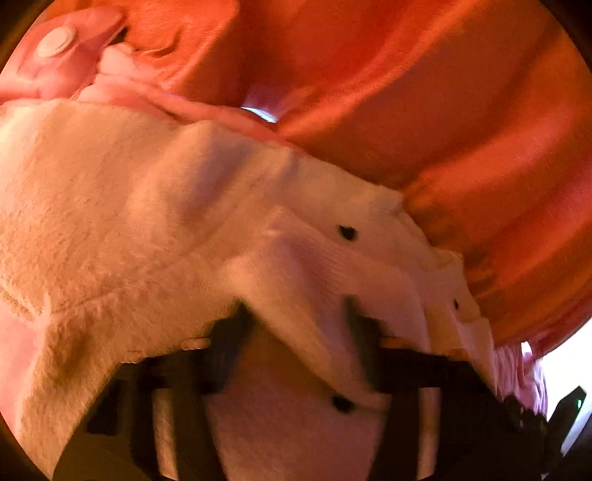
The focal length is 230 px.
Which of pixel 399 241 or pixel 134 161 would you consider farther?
pixel 399 241

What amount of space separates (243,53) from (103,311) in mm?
243

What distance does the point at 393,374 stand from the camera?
0.210ft

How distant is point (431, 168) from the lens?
236mm

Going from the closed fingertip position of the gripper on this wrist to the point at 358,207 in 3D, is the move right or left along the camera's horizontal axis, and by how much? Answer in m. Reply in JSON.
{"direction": "right", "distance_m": 0.061}

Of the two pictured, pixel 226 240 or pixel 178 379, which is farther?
pixel 226 240

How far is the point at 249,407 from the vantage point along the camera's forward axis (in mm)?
80

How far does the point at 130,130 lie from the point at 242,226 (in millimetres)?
107

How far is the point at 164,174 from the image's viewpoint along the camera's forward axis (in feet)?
0.37

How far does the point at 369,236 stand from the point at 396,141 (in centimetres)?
11.3

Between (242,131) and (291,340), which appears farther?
(242,131)

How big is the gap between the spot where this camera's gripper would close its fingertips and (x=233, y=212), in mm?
64

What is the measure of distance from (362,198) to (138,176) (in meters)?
0.19

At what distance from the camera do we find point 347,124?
20.5 cm

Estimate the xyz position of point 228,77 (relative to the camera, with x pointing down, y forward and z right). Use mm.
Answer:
(-167, 182, -67)

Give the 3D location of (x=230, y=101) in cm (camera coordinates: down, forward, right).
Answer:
(-15.1, 20.6, -6.8)

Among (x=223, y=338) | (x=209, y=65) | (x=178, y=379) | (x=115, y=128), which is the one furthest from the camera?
(x=209, y=65)

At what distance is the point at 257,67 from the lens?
19.5 cm

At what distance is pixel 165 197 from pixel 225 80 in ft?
0.52

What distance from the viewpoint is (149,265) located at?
89 millimetres

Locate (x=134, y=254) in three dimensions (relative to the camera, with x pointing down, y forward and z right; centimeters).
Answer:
(0.6, 8.7, -7.4)

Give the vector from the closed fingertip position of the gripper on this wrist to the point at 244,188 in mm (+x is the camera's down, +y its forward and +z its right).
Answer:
(-70, 18, -33)

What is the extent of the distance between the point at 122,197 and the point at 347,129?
207mm

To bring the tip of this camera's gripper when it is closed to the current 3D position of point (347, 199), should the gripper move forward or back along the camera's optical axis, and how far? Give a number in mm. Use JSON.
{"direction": "forward", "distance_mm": 74}

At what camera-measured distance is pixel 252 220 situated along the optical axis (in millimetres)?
138

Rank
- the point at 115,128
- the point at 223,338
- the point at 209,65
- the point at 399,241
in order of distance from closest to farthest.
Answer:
the point at 223,338
the point at 115,128
the point at 209,65
the point at 399,241

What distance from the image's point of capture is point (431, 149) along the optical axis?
0.21 m
